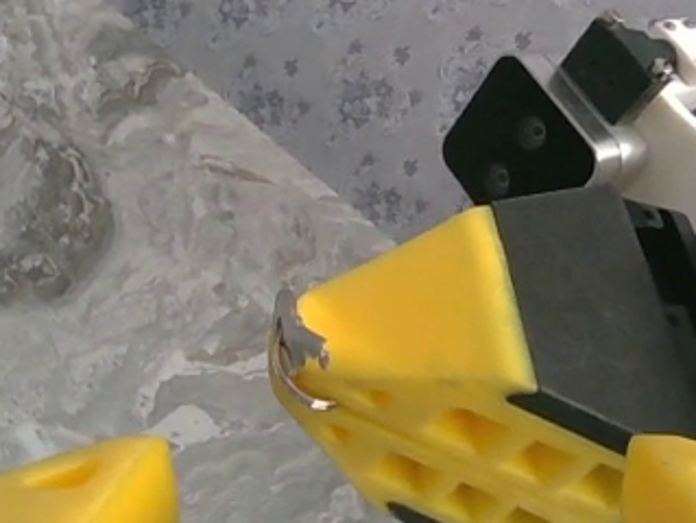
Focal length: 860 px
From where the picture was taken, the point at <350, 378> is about 0.136 metres away.
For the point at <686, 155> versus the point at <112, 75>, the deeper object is the point at <112, 75>.
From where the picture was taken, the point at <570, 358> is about 0.132 metres away.
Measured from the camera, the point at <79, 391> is 0.386 metres away.
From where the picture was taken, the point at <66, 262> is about 0.422 metres away.
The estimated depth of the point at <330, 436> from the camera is 0.149 metres.
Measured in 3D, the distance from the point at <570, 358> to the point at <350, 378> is 0.034 metres.
